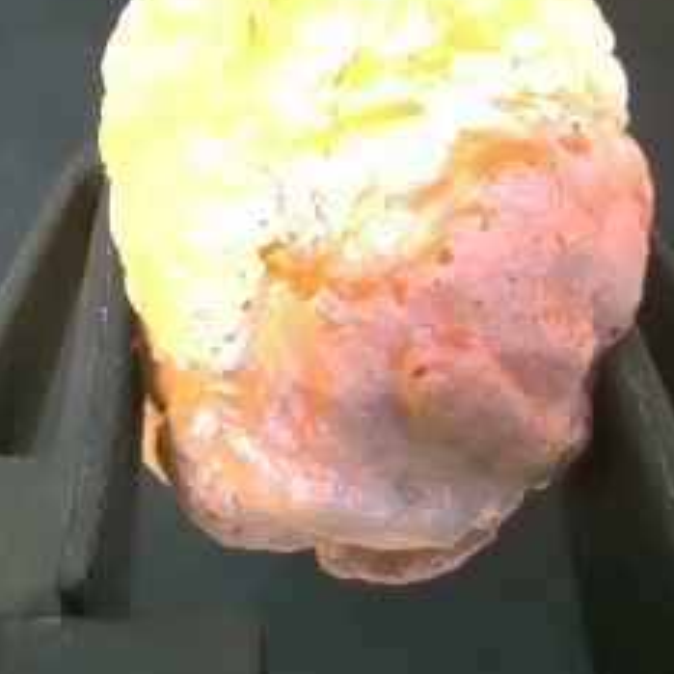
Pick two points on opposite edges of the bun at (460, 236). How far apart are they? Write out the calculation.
Actual span ≈ 4.8 cm
Opposite edges: (125, 287), (651, 208)
Span in the image = √((651 - 125)² + (287 - 208)²) = 532 px
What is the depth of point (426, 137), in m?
0.076
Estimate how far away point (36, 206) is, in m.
0.202
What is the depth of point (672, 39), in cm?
18.9
